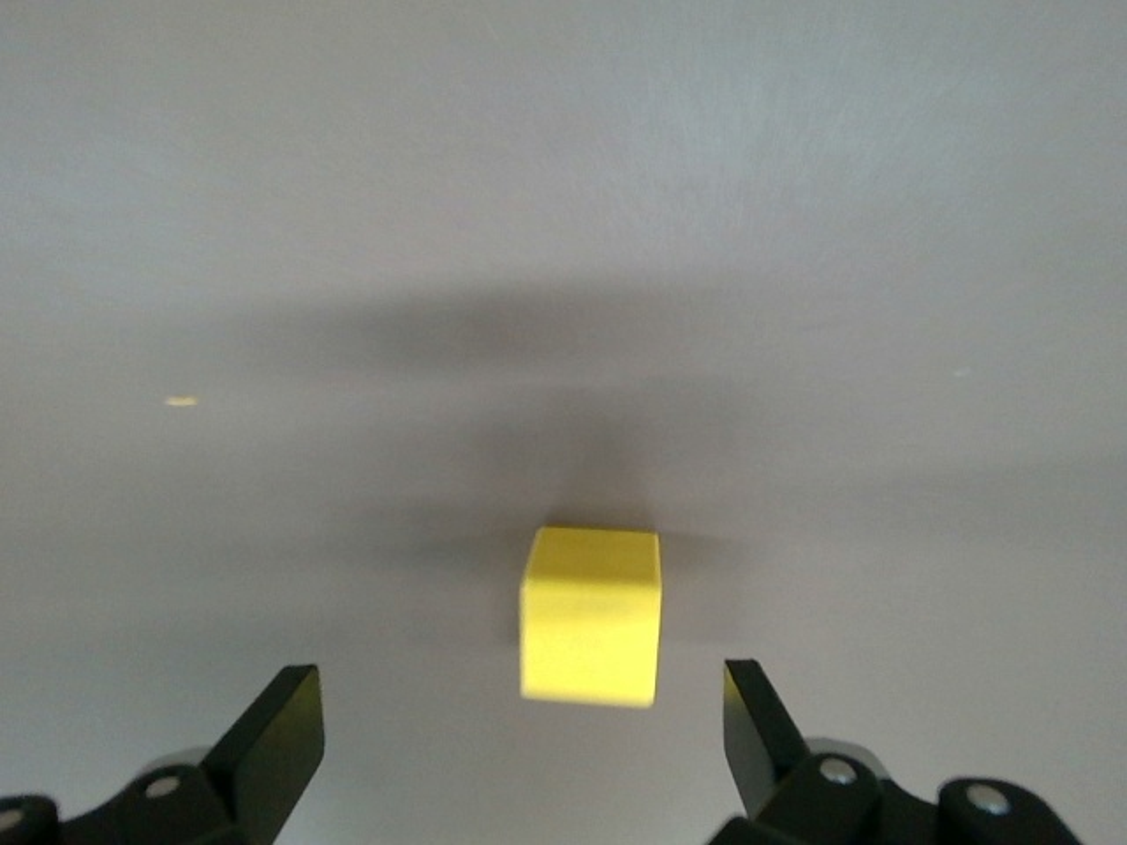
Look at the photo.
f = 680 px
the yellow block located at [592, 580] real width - 2 inches
